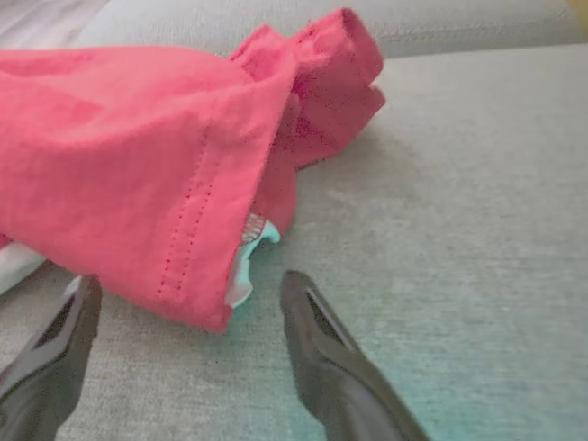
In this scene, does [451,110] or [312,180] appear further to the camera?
[451,110]

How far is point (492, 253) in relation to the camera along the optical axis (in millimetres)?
157

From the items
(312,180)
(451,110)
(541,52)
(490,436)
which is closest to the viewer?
(490,436)

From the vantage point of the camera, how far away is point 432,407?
4.55 inches

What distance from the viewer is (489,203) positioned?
0.578ft

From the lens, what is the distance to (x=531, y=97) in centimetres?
23.8

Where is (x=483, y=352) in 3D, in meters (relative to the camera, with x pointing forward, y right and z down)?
(0.129, 0.049, 0.035)

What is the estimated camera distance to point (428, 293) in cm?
14.3

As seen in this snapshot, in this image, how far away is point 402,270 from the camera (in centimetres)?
15.0

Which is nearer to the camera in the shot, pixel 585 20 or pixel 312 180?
pixel 312 180

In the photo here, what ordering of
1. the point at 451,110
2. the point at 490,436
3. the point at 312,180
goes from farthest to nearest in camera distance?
the point at 451,110
the point at 312,180
the point at 490,436

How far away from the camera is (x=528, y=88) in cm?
24.5

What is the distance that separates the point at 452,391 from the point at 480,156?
0.363ft

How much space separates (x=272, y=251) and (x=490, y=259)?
0.219 ft

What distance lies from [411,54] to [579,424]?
390 millimetres

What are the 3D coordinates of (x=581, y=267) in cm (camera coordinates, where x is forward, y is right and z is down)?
(15.3, 8.4, 1.5)

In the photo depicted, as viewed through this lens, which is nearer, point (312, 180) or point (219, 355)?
point (219, 355)

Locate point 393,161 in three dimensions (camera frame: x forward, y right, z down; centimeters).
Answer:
(19.8, 3.9, -2.4)

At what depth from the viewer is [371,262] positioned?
153 millimetres

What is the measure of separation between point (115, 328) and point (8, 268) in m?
0.05

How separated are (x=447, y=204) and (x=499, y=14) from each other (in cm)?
35.9

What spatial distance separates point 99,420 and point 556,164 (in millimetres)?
187

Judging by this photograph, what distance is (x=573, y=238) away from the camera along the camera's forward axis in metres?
0.16
